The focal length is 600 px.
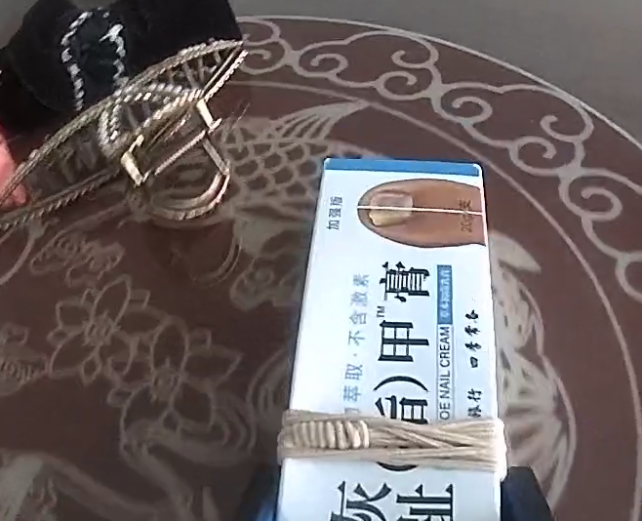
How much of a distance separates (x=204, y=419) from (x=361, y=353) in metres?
0.04

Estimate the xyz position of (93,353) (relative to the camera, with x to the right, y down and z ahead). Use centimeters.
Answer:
(-6.2, 2.4, 15.3)

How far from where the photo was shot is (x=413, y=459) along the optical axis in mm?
104

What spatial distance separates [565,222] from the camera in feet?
0.54

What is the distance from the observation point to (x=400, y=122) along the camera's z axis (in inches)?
7.75

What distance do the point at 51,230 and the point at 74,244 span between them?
1.3 centimetres

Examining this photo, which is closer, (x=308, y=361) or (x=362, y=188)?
(x=308, y=361)

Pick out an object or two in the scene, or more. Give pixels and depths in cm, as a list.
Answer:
- black pouch [106, 51]: 19.3 cm
- metal hair clip [145, 139]: 16.8 cm

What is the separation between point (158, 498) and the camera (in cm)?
12.7

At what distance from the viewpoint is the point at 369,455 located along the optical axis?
105mm

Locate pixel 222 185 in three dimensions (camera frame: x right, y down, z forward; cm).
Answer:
(-3.0, -2.3, 18.0)

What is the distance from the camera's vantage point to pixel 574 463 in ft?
0.40

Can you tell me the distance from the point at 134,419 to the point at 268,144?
98 mm

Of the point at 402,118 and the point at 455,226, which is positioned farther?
the point at 402,118

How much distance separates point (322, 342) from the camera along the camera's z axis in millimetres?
122

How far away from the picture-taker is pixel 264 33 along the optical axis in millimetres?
241

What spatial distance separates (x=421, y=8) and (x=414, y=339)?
18.0cm
